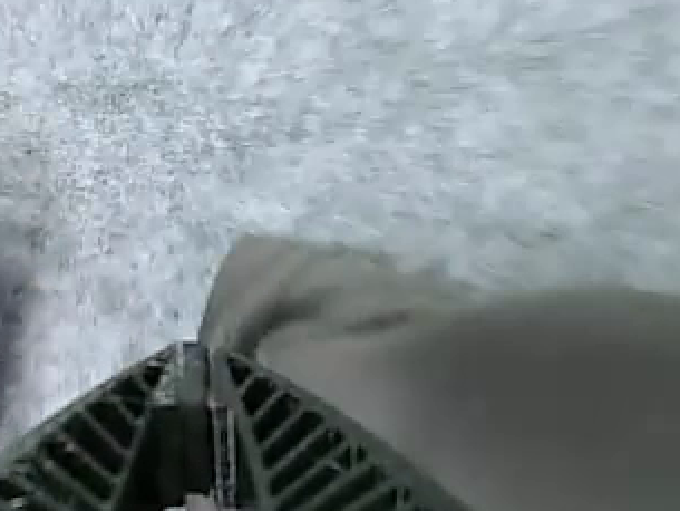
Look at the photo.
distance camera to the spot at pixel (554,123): 0.220 m
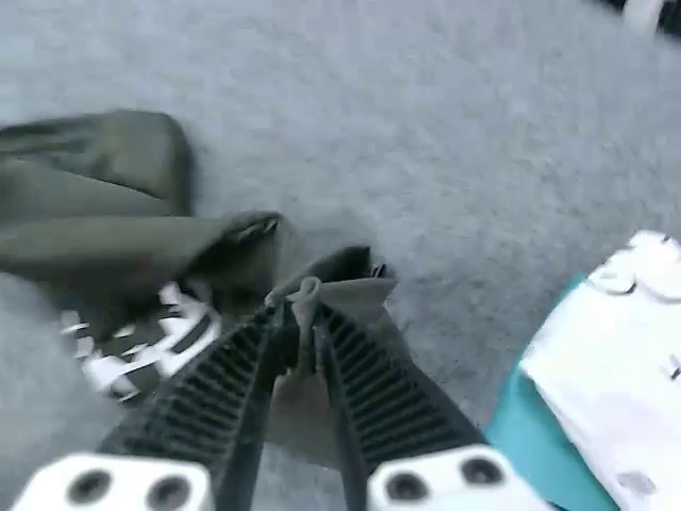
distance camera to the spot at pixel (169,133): 0.301 m
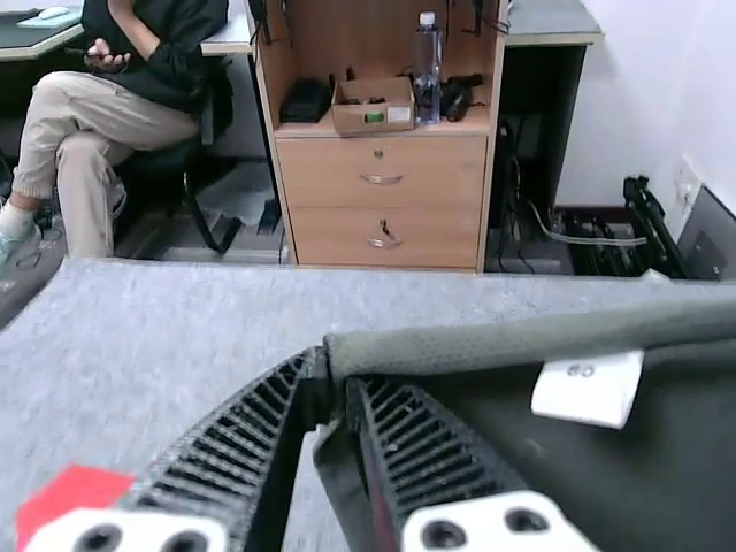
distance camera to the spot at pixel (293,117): 1.334 m
